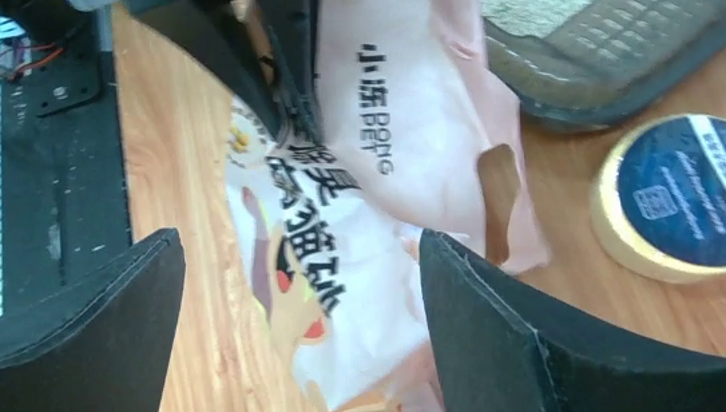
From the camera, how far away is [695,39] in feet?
1.174

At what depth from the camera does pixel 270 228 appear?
33.1 cm

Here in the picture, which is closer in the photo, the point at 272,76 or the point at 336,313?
the point at 336,313

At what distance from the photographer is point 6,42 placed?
0.532 m

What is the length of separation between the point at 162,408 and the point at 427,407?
0.617 ft

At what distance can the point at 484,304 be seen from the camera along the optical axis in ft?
0.332

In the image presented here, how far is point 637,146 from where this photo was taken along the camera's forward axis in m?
0.375

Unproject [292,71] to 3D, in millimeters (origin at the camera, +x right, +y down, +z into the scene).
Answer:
(-31, -58, 245)

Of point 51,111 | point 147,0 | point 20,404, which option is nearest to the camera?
point 20,404

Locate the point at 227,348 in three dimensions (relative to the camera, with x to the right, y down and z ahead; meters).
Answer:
(-0.098, 0.103, 0.413)

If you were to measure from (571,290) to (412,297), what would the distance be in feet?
0.677

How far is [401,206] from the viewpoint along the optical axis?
0.869 ft

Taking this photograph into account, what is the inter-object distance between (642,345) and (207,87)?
0.454 meters

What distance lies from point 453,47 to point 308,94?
7.7 centimetres

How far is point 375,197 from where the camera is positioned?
26.5 cm

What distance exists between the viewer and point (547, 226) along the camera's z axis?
1.338ft

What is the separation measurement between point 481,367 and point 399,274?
0.125m

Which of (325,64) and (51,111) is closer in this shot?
(325,64)

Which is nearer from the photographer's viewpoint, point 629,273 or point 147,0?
point 147,0

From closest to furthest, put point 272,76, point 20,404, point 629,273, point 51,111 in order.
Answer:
point 20,404
point 272,76
point 629,273
point 51,111

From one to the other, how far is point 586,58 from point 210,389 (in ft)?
1.090

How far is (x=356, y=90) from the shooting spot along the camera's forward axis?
0.283 meters

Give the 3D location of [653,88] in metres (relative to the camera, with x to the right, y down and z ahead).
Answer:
(0.172, -0.070, 0.357)
